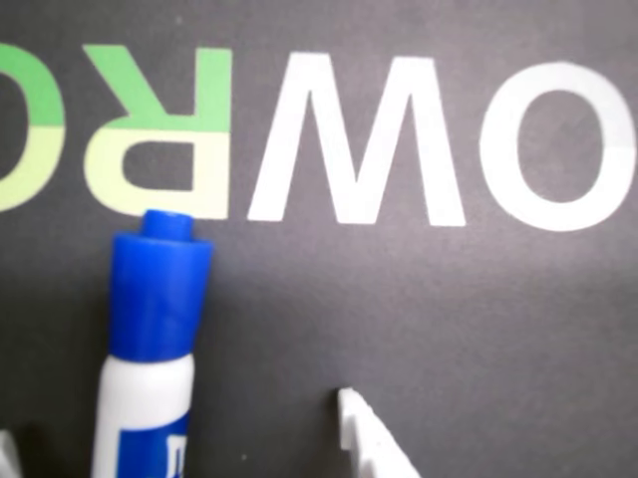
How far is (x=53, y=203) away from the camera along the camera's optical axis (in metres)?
0.081

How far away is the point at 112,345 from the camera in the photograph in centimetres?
6.7

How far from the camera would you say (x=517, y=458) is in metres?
0.087

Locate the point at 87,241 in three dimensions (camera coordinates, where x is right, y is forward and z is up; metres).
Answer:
(-0.054, 0.082, 0.001)

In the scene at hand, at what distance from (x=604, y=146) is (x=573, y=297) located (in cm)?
3.7

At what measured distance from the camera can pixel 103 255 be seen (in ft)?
0.269

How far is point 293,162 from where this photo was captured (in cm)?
8.2

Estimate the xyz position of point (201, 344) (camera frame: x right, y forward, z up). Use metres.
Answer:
(-0.028, 0.084, -0.024)

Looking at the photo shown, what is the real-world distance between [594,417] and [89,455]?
0.127 metres

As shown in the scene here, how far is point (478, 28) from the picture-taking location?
0.267 feet

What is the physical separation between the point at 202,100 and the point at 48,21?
1.61 inches

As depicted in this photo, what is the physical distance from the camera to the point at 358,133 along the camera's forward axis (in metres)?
0.082

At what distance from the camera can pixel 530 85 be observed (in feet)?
0.271

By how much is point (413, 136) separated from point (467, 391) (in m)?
0.064

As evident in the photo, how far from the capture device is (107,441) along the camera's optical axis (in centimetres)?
6.6

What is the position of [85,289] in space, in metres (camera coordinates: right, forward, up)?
(-0.055, 0.082, -0.011)

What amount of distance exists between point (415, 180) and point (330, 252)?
0.027 metres

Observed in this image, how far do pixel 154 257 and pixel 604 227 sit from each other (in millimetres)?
103
